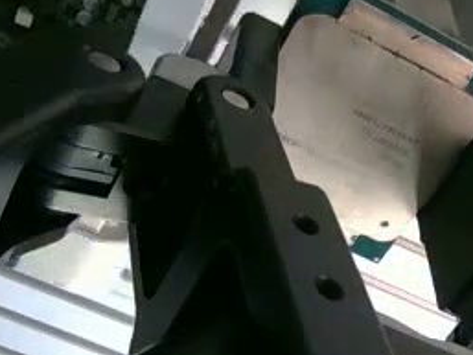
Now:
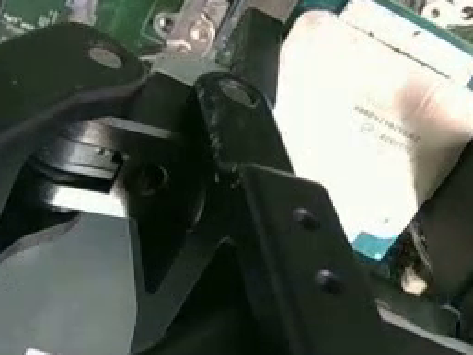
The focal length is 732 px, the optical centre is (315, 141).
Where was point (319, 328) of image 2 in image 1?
on the gripper
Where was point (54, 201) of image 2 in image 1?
on the gripper
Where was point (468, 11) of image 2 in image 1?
out of view
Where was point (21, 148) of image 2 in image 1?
on the gripper
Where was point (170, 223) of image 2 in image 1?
on the gripper
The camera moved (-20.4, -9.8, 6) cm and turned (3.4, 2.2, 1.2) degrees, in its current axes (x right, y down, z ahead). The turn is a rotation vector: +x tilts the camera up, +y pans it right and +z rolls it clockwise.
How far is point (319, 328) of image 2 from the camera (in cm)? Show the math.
Match in image 1: it moves with the camera, so can't triangulate
Estimated depth ≈ 7.4 cm
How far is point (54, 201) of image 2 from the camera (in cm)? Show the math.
Match in image 1: it moves with the camera, so can't triangulate
Estimated depth ≈ 10.3 cm
